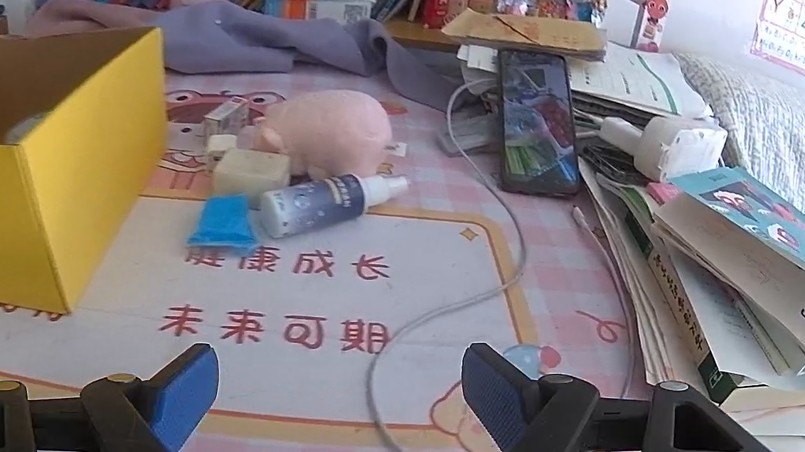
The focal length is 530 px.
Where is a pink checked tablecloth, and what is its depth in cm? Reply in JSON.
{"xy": [554, 266], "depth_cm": 38.0}
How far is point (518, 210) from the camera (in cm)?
43.8
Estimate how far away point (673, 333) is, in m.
0.31
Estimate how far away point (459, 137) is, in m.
0.51
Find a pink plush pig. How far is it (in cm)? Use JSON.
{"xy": [329, 134], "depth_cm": 40.2}
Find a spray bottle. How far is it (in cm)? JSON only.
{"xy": [326, 198], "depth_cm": 37.6}
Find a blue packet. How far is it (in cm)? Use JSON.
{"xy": [221, 221], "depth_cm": 36.2}
